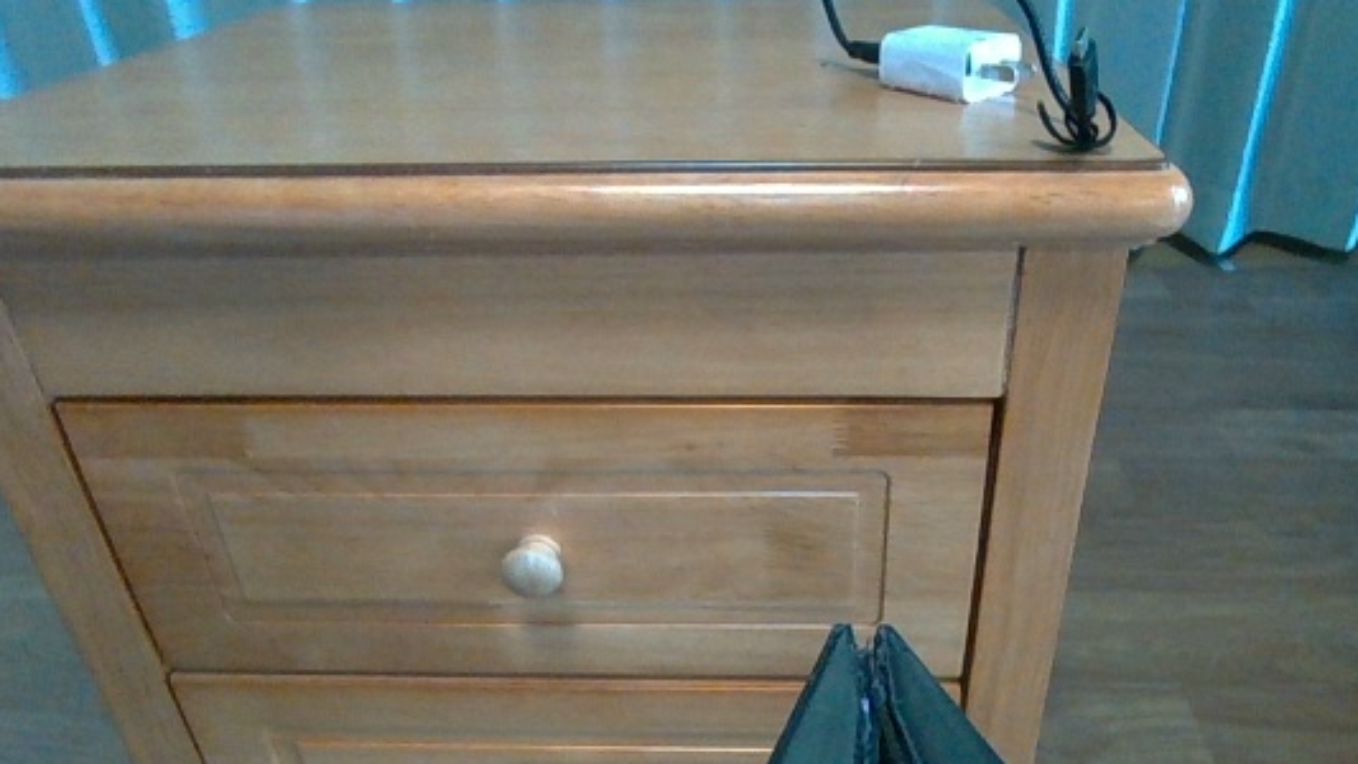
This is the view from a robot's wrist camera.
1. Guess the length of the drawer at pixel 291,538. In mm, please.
About 368 mm.
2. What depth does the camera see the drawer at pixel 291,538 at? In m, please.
About 0.429 m.
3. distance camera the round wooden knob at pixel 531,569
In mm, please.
About 410 mm.
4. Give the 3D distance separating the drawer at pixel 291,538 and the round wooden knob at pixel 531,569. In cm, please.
About 10.8 cm.
